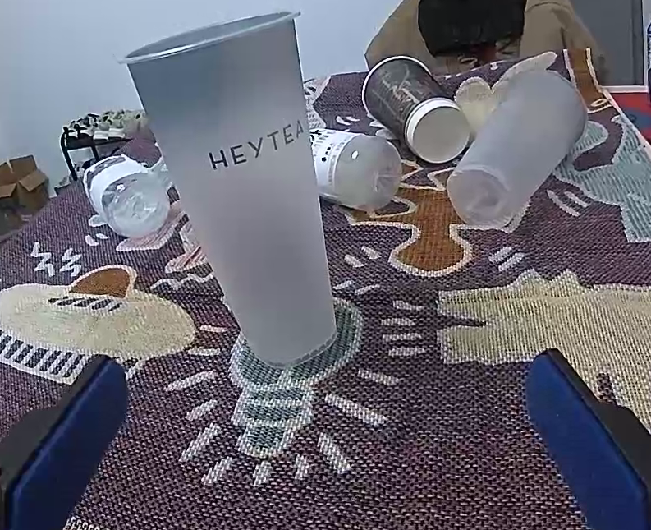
Tell me which of the spot at pixel x=463, y=223 and the dark paper cup at x=411, y=108 is more distant from the lens.
dark paper cup at x=411, y=108

Distance between the dark paper cup at x=411, y=108 and the spot at pixel x=123, y=208 please
Answer in inches. Digits only.
11.5

Find the depth of the spot at pixel x=123, y=208. Answer in inches. Digits only.
17.7

Work out how far the spot at pixel x=81, y=417 is from the camera's viewpoint. Answer in inches. Digits only.
3.5

Say how far the spot at pixel x=597, y=389 is from the spot at pixel x=81, y=417. Answer in inches. Digits only.
9.2

What's the depth of the spot at pixel x=81, y=80 in this frame in inches? Digits only.
83.9

Can you tell if the spot at pixel x=409, y=16 is closer to the camera than the spot at pixel x=597, y=389? Answer yes or no.
No

Report the depth value at the spot at pixel x=119, y=101. Answer in inches. Digits only.
85.2

